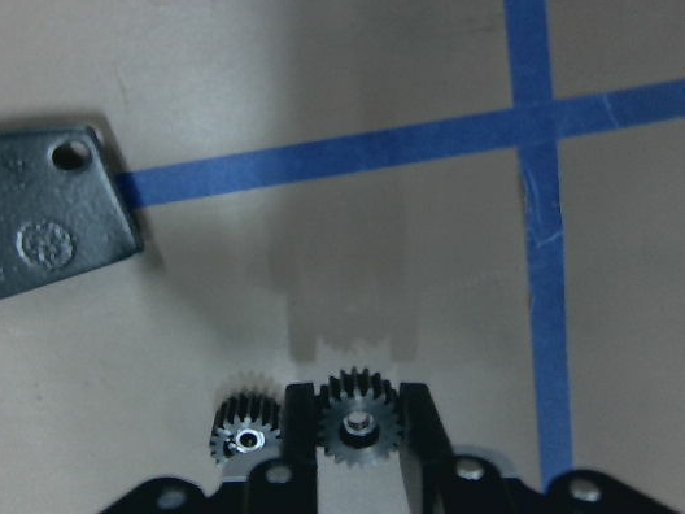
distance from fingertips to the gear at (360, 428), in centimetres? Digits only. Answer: 0.8
